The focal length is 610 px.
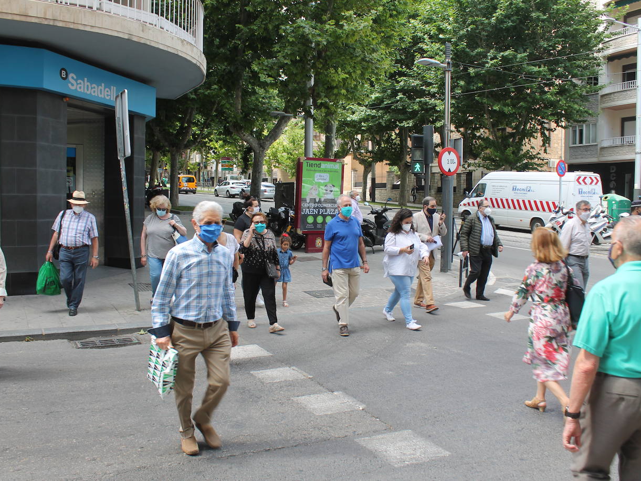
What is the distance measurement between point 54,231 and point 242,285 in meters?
3.39

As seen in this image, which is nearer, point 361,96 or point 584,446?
point 584,446

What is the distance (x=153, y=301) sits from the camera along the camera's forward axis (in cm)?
418

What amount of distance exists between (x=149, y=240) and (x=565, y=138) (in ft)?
113

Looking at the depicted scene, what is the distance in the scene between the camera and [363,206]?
39.2 metres

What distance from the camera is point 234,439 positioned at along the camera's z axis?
4.43 meters

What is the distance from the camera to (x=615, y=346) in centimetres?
272

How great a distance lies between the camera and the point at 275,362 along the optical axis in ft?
21.6

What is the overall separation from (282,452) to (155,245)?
5.16 metres

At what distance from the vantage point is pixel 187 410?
162 inches

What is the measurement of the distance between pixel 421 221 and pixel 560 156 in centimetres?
3919

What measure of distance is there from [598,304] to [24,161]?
9364 mm

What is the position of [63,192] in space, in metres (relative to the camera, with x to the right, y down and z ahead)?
(-4.38, -0.81, 10.39)

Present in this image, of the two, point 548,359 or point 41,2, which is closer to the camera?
point 548,359

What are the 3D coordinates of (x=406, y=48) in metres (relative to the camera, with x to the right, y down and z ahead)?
(4.61, -10.36, 32.86)

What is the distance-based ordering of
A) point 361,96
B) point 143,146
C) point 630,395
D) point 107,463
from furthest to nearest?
point 361,96 > point 143,146 > point 107,463 > point 630,395

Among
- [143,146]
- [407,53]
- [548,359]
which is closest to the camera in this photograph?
[548,359]

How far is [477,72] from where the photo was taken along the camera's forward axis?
29930 millimetres

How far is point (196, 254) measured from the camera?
13.8 feet

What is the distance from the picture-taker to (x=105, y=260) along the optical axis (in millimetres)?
13150

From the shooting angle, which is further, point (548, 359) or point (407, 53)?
point (407, 53)

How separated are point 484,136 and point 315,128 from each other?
54.4 feet

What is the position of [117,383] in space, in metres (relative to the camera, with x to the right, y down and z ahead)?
(-1.91, 1.35, 5.75)
